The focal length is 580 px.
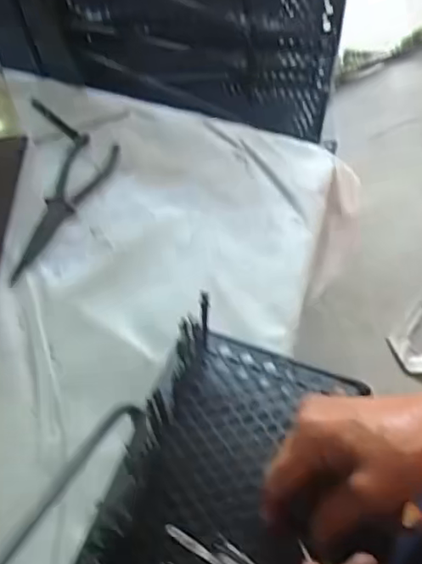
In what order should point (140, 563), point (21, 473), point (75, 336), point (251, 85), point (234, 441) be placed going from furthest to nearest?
point (251, 85)
point (75, 336)
point (21, 473)
point (234, 441)
point (140, 563)

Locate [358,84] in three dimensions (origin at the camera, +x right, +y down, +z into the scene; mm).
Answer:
(362, -485, 1522)

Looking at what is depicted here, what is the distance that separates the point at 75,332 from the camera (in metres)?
0.519

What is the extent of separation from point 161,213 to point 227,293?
0.372 ft

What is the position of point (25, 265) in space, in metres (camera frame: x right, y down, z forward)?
(-0.184, -0.016, 0.559)

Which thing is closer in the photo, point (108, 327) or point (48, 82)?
point (108, 327)

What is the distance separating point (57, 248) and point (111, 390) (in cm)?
16.3

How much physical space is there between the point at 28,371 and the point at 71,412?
5.6 centimetres

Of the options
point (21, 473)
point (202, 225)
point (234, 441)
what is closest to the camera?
point (234, 441)

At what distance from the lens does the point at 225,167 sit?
62.8 cm

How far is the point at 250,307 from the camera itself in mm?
545

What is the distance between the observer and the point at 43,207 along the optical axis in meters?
0.589

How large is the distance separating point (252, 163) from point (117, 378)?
28.0 centimetres

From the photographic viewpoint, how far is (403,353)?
112.4 cm

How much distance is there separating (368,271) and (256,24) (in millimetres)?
692

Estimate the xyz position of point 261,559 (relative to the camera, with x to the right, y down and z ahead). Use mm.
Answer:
(32, 173, 351)

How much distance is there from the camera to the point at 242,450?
1.269 feet

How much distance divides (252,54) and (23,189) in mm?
325

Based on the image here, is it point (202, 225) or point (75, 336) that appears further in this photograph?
point (202, 225)

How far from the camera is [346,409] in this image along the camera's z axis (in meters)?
0.331

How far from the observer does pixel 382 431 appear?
0.315 m

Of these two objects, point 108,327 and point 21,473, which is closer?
point 21,473

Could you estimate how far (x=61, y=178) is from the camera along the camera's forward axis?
61.6cm
